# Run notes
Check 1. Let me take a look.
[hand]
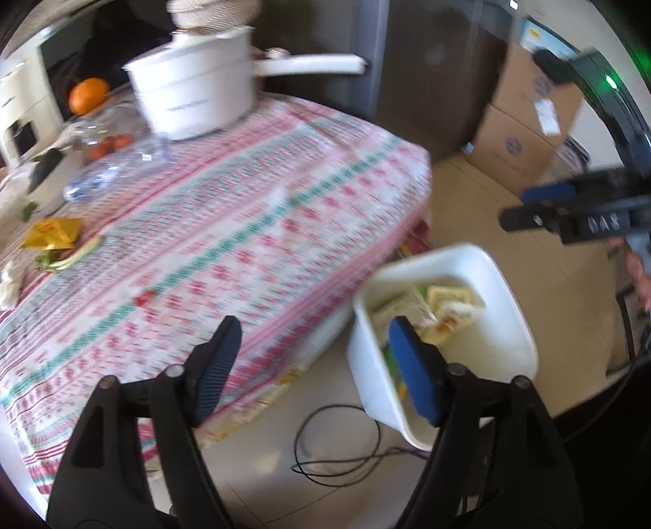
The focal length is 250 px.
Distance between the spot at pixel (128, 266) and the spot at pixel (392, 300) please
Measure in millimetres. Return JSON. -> {"estimate_mm": 348}
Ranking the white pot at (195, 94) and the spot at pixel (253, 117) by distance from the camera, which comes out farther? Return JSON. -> {"estimate": "spot at pixel (253, 117)"}
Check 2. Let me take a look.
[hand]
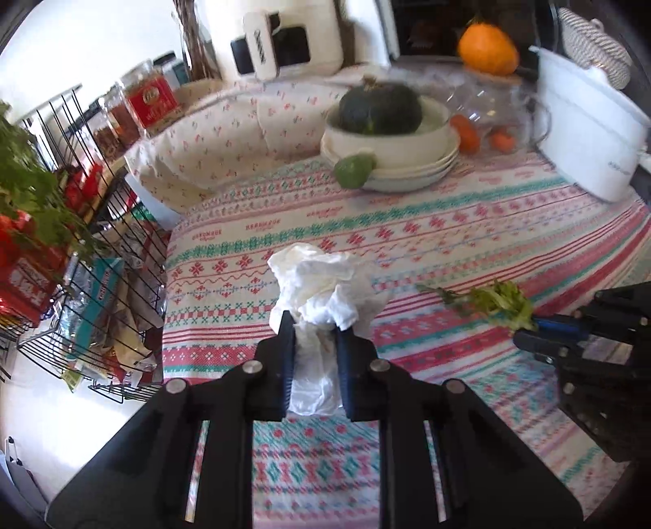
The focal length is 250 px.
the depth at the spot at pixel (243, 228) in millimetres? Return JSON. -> {"estimate_mm": 275}
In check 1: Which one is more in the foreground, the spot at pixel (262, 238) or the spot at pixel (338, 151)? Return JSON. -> {"estimate": "spot at pixel (262, 238)"}
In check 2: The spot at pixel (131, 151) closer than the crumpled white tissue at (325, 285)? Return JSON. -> {"estimate": false}
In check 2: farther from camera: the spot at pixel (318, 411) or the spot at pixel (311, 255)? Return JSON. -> {"estimate": "spot at pixel (311, 255)"}
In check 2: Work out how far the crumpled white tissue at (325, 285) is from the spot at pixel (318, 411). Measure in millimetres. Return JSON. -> {"estimate_mm": 62}
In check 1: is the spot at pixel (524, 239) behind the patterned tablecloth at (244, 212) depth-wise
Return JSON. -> {"estimate": true}
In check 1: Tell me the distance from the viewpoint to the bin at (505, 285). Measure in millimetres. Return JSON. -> {"estimate_mm": 275}
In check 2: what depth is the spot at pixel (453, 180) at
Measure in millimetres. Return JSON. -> {"estimate_mm": 256}
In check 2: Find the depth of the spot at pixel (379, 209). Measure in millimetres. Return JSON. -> {"estimate_mm": 252}
